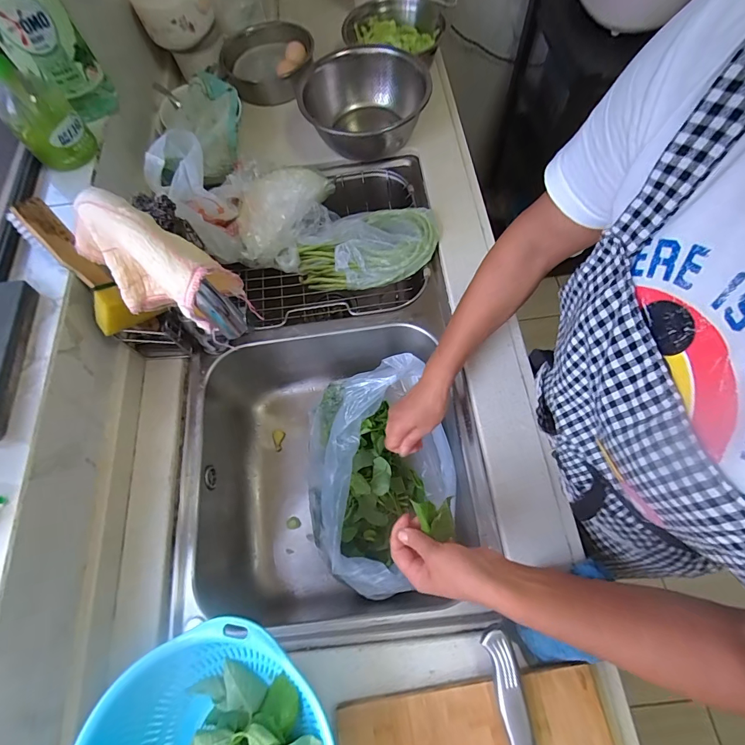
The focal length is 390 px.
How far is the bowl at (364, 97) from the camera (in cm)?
77.0
